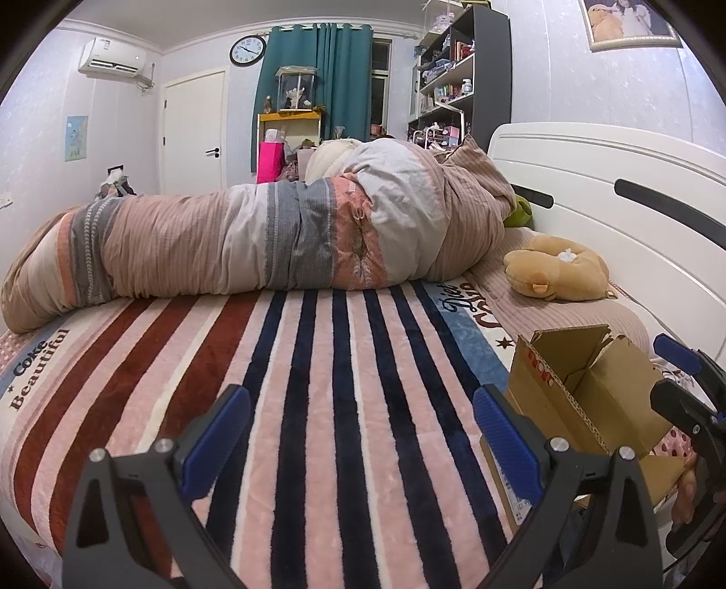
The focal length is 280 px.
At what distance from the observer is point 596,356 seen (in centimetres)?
25.6

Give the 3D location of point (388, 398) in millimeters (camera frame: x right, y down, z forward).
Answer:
(38, 132, 384)

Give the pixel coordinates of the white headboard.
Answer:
(609, 192)

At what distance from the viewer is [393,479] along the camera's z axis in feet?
0.889

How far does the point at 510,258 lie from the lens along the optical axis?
587 millimetres

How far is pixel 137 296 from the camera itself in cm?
53.5

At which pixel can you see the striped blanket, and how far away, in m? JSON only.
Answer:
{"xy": [318, 385], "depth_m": 0.399}

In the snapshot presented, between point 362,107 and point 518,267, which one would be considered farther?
point 362,107

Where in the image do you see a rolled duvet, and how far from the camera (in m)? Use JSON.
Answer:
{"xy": [272, 236], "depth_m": 0.552}

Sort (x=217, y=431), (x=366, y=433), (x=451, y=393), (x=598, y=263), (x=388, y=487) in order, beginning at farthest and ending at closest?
1. (x=598, y=263)
2. (x=451, y=393)
3. (x=366, y=433)
4. (x=388, y=487)
5. (x=217, y=431)

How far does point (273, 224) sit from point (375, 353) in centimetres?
34.0

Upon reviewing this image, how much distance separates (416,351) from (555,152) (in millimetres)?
1008

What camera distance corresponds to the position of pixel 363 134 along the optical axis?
2469mm

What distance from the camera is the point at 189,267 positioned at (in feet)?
1.703

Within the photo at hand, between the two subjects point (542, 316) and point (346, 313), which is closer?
point (542, 316)

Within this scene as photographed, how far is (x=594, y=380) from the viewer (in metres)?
0.254

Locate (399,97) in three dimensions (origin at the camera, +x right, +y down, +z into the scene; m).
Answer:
(0.400, -2.261, 2.365)

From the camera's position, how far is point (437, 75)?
1.578m

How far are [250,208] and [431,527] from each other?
64.1 centimetres

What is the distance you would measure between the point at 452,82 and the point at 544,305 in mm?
1963
